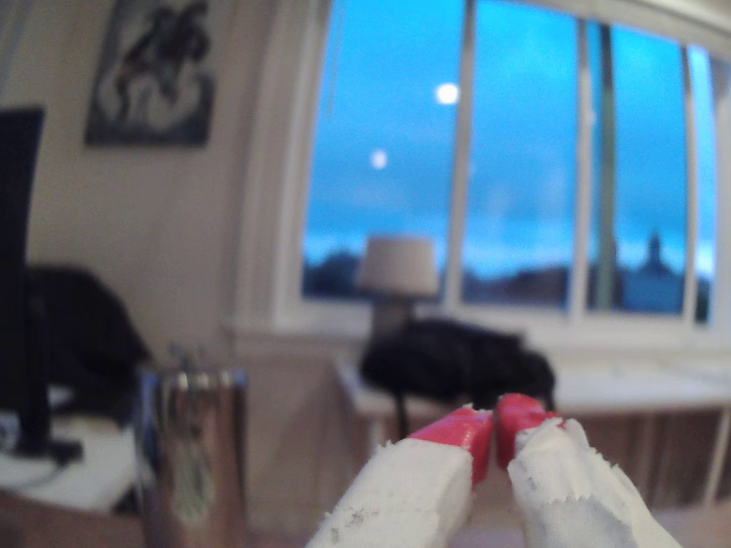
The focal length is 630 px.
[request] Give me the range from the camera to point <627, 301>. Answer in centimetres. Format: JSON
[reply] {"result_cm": 173.4}
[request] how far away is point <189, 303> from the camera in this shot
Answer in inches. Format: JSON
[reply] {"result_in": 60.2}
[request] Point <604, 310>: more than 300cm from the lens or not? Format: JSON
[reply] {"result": false}
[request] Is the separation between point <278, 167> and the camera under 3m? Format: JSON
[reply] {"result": true}
